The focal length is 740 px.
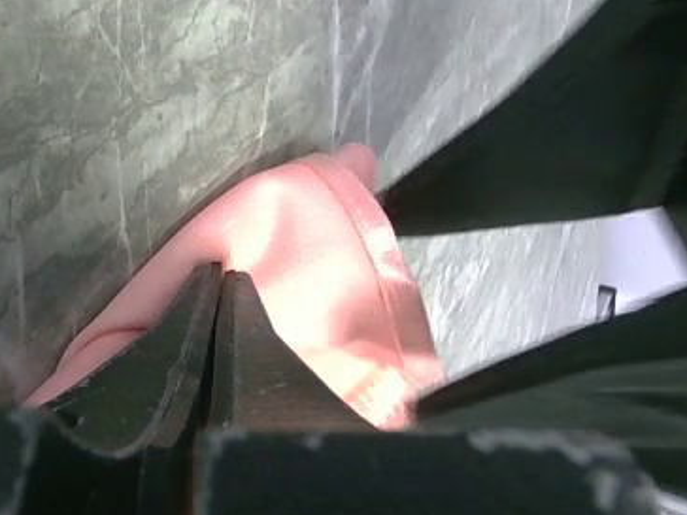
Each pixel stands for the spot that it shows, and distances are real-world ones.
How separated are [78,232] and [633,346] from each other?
0.098 metres

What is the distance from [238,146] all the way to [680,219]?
0.121 m

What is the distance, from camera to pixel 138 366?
3.59 inches

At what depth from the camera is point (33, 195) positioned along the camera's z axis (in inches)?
4.37

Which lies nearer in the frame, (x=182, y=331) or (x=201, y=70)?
(x=182, y=331)

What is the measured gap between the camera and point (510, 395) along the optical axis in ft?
0.483

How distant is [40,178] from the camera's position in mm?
112

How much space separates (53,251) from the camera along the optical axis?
0.118 metres

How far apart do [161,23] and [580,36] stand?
100mm

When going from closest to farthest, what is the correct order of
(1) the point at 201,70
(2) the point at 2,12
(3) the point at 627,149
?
(2) the point at 2,12 → (1) the point at 201,70 → (3) the point at 627,149

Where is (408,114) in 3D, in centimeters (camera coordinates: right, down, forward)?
(2.0, -4.5, 23.4)

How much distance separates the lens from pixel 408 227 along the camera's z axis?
202 mm

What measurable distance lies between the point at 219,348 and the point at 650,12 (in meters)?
0.123

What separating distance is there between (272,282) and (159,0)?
0.064 metres

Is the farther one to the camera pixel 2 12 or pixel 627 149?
pixel 627 149

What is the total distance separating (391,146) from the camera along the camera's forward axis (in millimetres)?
228

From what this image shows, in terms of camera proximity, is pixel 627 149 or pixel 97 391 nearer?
pixel 97 391

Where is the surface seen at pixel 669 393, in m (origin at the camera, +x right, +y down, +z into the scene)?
(0.059, 0.025, 0.146)

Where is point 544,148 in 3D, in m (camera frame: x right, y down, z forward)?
(0.049, -0.027, 0.188)

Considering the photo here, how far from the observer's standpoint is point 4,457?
0.033 m

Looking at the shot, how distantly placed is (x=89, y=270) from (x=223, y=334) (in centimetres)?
3.5

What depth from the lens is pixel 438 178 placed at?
0.623 ft

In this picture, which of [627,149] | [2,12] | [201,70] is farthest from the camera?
[627,149]
